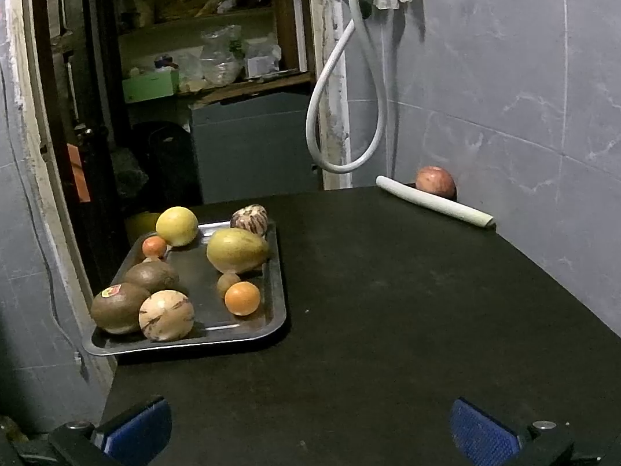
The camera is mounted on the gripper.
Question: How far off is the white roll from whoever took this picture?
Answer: 63.7 cm

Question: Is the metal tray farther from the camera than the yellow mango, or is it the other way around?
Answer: The yellow mango

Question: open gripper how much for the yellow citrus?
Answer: 5.6 cm

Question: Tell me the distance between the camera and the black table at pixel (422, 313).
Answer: 41.4 cm

